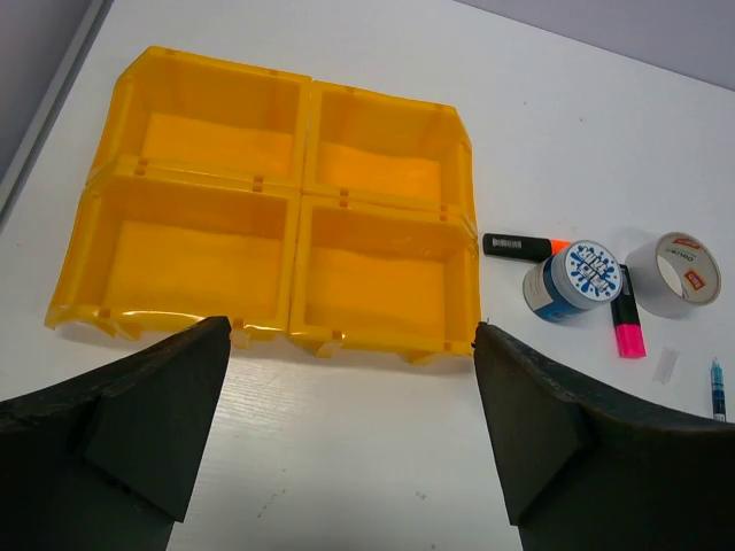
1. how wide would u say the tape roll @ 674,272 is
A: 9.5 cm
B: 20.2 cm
A
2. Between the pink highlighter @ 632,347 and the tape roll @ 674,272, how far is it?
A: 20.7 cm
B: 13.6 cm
B
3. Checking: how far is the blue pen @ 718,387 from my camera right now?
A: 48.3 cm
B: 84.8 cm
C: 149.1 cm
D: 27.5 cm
A
